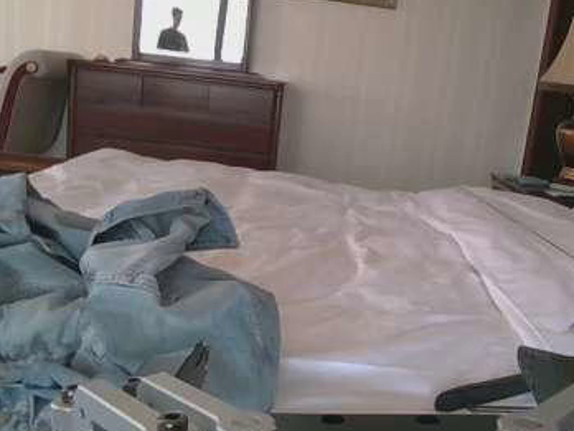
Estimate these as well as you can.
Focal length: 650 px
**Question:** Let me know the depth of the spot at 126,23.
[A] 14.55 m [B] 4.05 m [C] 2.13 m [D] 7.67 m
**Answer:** B

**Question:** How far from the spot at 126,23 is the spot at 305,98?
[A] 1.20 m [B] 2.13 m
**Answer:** A

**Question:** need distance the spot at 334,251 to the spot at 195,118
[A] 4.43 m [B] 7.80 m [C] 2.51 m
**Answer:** C

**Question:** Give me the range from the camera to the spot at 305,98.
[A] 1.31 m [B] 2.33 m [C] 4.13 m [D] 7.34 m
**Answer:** C

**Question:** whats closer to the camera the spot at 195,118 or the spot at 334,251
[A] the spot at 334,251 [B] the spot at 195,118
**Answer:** A

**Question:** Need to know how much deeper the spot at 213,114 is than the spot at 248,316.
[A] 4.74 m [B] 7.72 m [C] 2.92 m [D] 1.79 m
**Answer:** C

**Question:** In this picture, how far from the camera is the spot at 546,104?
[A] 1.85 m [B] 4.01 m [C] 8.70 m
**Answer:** B

